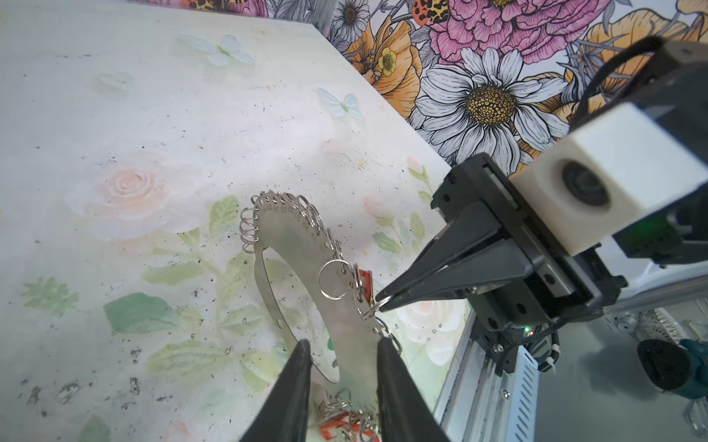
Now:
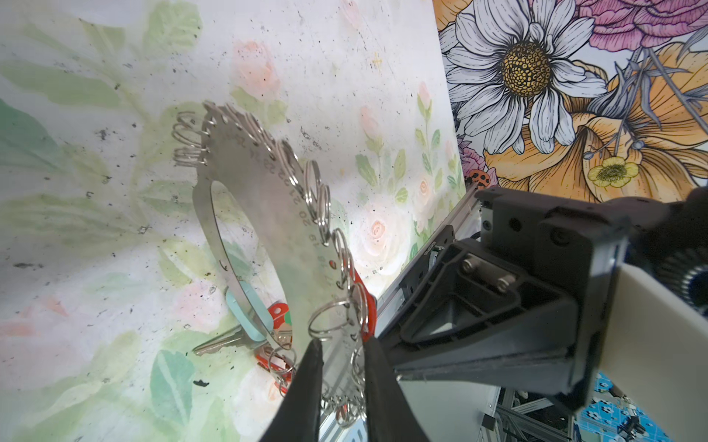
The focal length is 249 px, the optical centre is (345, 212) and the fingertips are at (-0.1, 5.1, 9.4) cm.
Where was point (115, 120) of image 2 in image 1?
[201, 281]
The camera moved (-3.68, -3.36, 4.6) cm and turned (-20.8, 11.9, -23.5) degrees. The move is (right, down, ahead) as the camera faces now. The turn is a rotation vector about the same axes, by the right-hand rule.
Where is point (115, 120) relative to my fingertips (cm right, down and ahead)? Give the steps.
Same point in image 1: (201, 281)
Lens distortion: small, but non-square pixels can throw off triangulation
Depth ≈ 15.5 cm
Right of the camera ≈ -14.3 cm
Down from the camera ≈ -5.4 cm
From the fingertips = (right, down, depth) - fingertips = (-14.3, -5.4, 15.5) - (-0.1, 5.1, 9.4) = (-14.2, -10.5, 6.1) cm
If I closed now, would that point be between the fingertips? no
